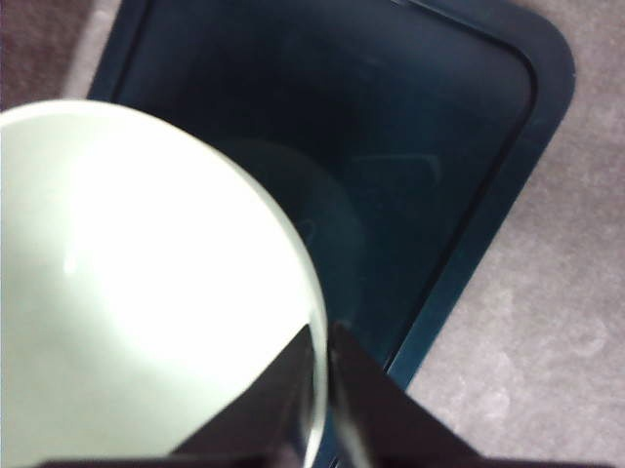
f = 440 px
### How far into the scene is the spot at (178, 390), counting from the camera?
6 inches

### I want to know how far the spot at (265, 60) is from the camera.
6 inches

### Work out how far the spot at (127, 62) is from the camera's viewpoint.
7 inches

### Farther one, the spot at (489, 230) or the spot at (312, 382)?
the spot at (489, 230)

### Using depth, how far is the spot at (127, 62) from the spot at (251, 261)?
4 inches

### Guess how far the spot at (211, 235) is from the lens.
6 inches

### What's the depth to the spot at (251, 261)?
6 inches

